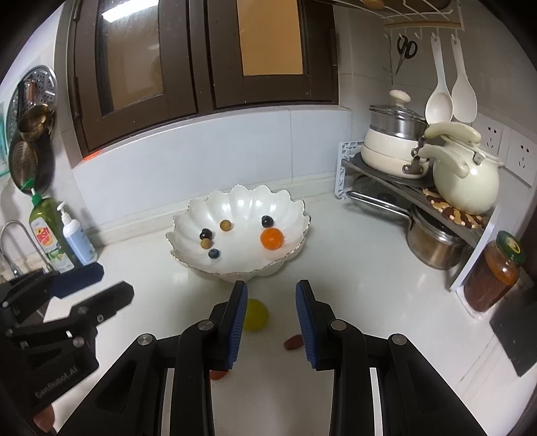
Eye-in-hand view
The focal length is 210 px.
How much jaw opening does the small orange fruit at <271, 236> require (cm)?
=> about 4.5 cm
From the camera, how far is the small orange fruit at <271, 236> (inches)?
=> about 15.7 in
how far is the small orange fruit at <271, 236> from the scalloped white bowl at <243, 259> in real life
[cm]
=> about 7.0 cm
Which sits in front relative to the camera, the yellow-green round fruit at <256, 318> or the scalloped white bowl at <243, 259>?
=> the yellow-green round fruit
